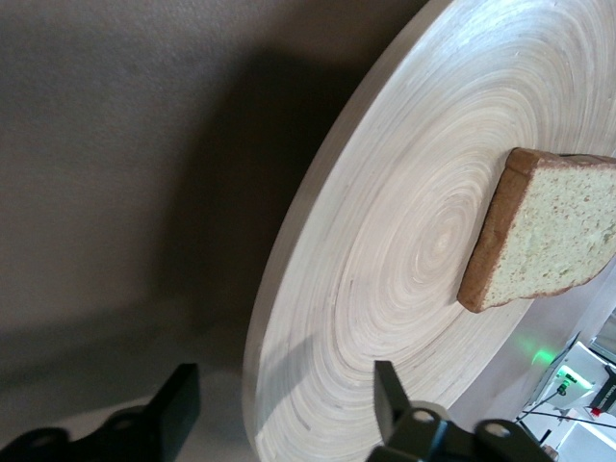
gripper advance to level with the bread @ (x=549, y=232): 9.5 cm
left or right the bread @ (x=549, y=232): right
